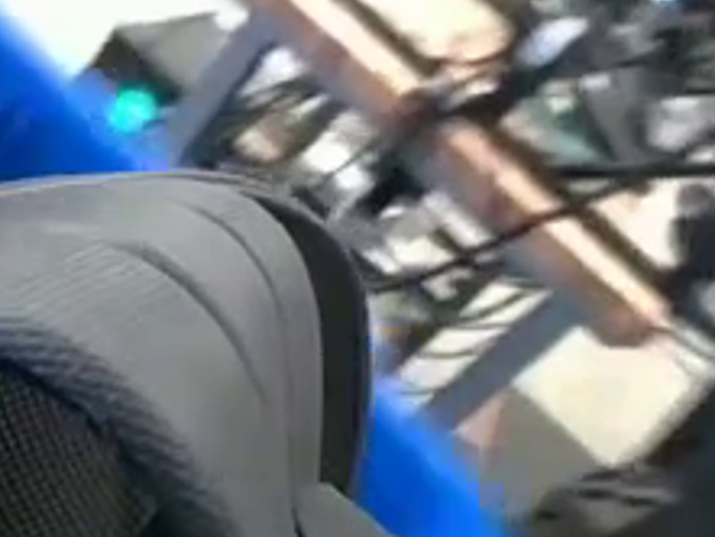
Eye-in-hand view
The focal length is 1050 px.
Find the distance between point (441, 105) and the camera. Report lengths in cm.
152

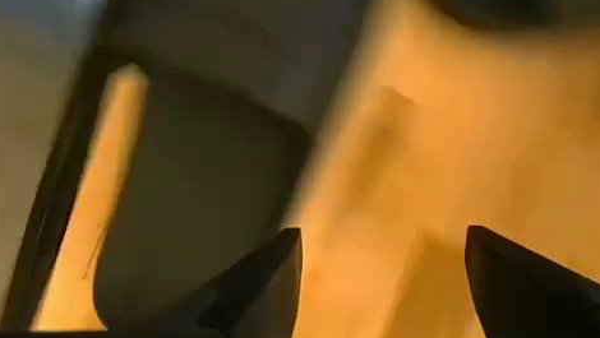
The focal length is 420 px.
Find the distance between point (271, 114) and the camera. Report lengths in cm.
22

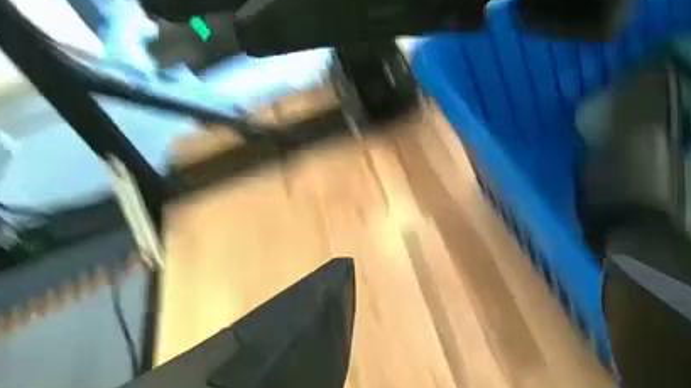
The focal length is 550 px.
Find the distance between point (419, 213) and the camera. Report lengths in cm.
69

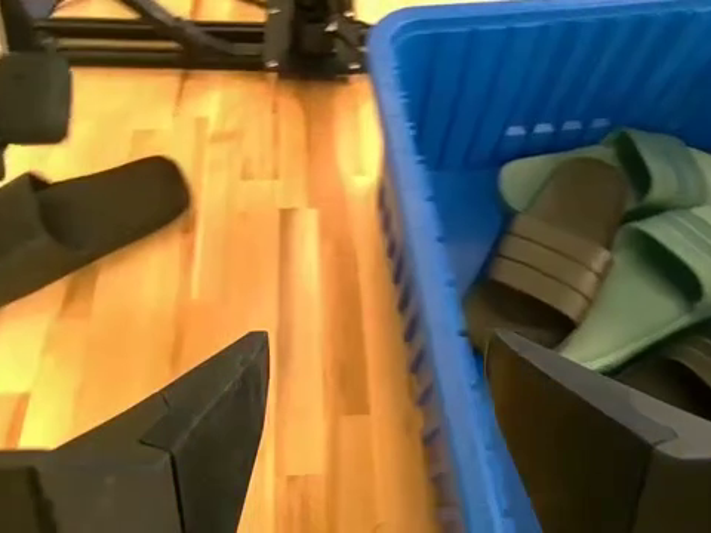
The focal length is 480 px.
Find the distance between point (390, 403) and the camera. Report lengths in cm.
46

